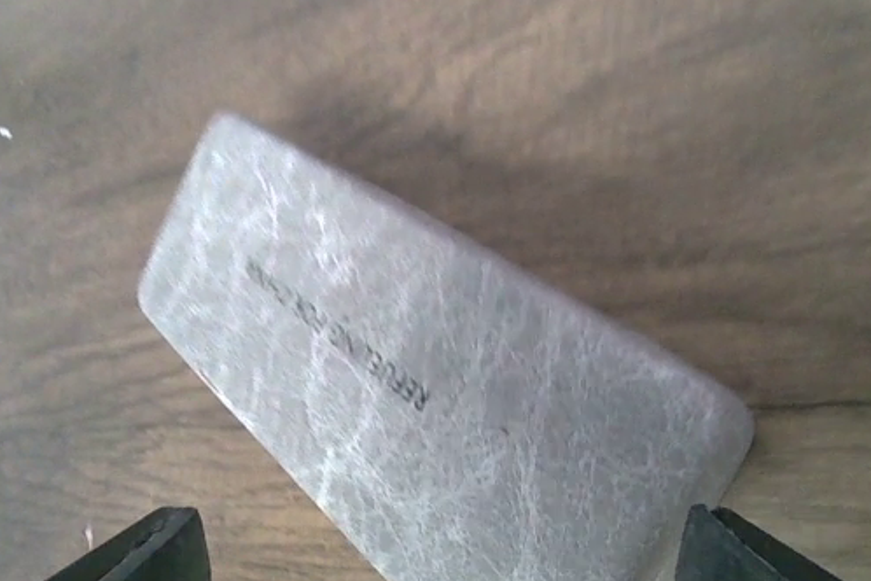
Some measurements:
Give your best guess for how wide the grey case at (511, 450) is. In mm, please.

Approximately 65 mm

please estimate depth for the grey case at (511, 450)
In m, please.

Approximately 0.122 m

